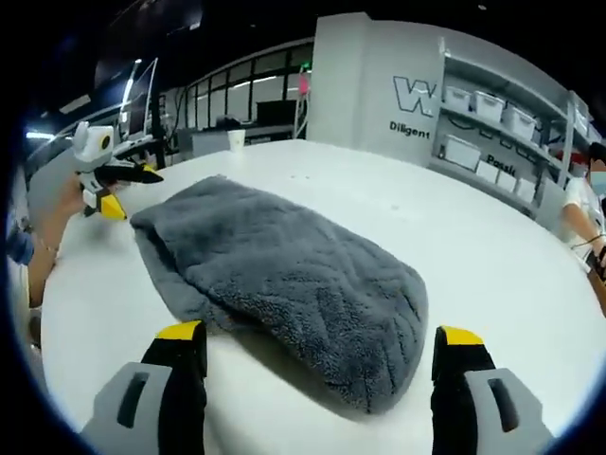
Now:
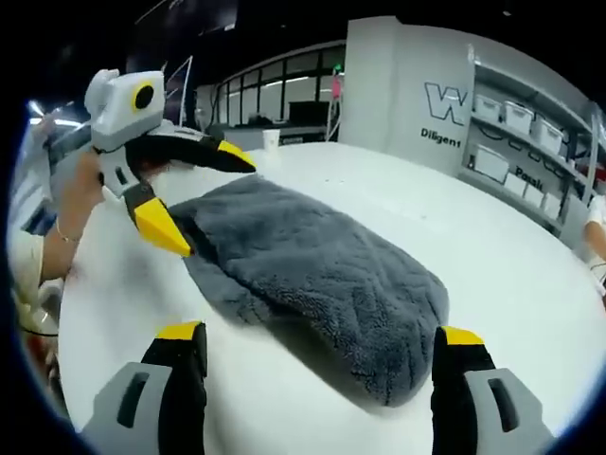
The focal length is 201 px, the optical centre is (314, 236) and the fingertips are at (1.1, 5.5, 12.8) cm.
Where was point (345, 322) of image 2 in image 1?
[309, 328]
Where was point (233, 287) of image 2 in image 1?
[193, 296]
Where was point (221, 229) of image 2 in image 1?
[180, 235]
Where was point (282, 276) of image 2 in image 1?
[240, 280]
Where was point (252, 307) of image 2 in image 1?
[212, 316]
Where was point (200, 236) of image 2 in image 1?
[160, 244]
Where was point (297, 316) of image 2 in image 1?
[258, 324]
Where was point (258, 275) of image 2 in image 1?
[215, 281]
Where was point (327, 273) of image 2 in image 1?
[287, 274]
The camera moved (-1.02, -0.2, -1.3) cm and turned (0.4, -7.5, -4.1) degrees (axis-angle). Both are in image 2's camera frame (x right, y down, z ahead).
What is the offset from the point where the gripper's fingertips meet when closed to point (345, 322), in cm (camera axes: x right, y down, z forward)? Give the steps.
Same point in image 1: (309, 328)
Lens distortion: too large to triangulate
Depth ≈ 11.6 cm
Right of the camera ≈ 1.9 cm
Down from the camera ≈ 5.4 cm
Offset = (right, down, depth) - fingertips = (1.9, 5.4, 11.6) - (1.1, 5.5, 12.8) = (0.8, -0.1, -1.2) cm
Is that point where the fingertips would close? yes
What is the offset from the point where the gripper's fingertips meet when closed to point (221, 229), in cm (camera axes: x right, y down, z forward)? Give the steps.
Same point in image 1: (180, 235)
Lens distortion: too large to triangulate
Depth ≈ 18.7 cm
Right of the camera ≈ -9.4 cm
Down from the camera ≈ -0.6 cm
Offset = (right, down, depth) - fingertips = (-9.4, -0.6, 18.7) - (1.1, 5.5, 12.8) = (-10.5, -6.1, 5.9) cm
Is that point where the fingertips would close? no
